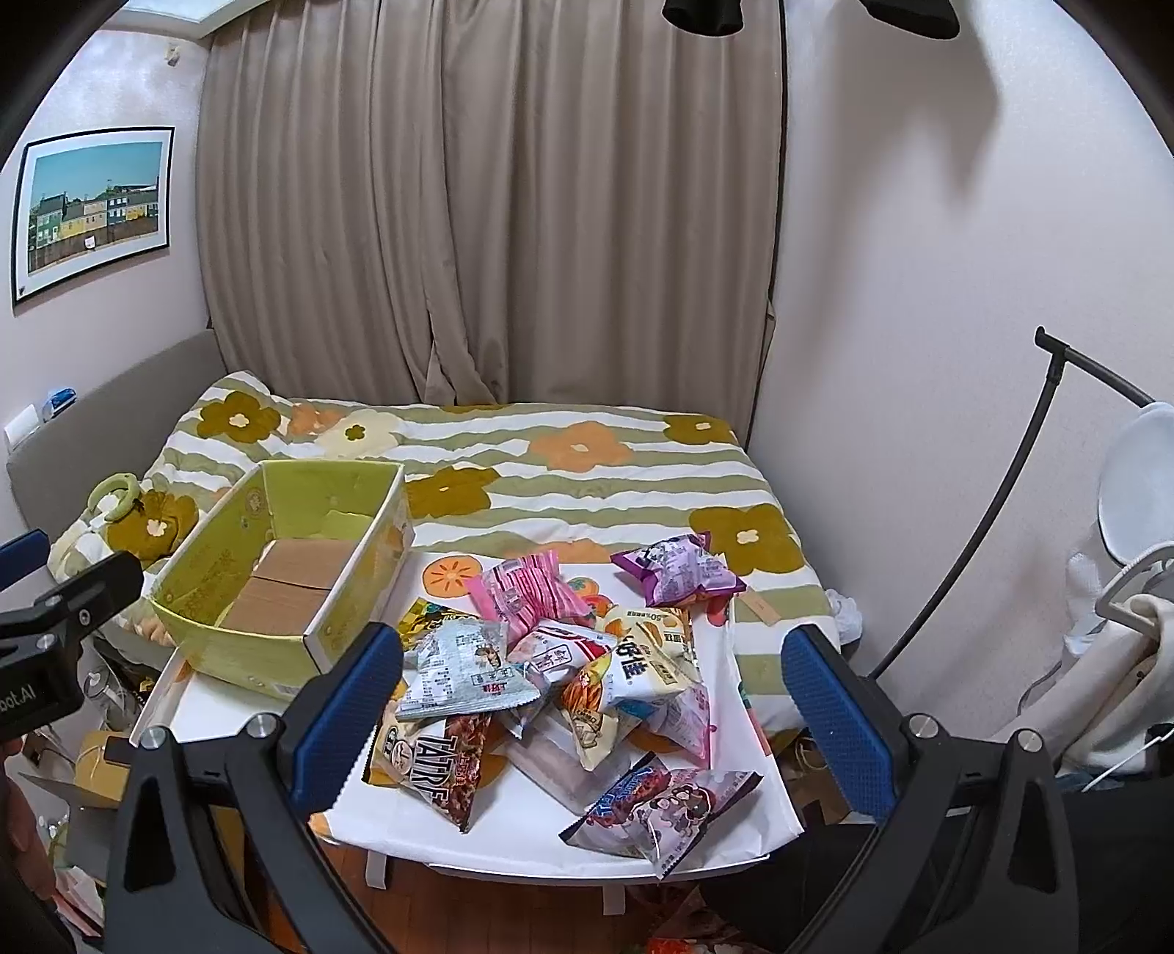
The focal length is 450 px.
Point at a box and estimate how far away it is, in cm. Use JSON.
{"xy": [266, 594], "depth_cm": 48.8}
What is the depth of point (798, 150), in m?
0.965
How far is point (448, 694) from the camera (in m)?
0.324
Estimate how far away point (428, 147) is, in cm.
100.8
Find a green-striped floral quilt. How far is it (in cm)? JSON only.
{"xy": [580, 481], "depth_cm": 113.0}
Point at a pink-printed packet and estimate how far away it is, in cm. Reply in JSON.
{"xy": [674, 571], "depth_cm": 50.1}
